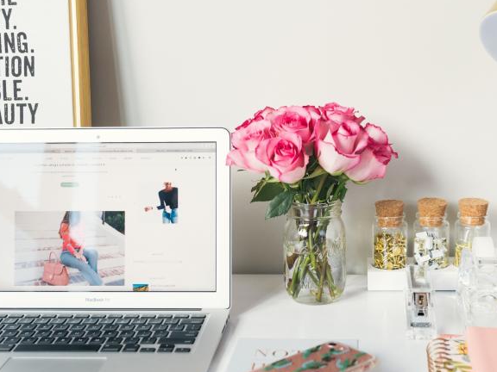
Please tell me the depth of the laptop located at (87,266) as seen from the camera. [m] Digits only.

1.166

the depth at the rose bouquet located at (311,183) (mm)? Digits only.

1183

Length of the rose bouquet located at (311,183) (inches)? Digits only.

8.5

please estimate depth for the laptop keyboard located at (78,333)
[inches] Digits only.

43.3

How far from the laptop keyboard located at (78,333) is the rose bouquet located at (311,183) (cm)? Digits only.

30.0

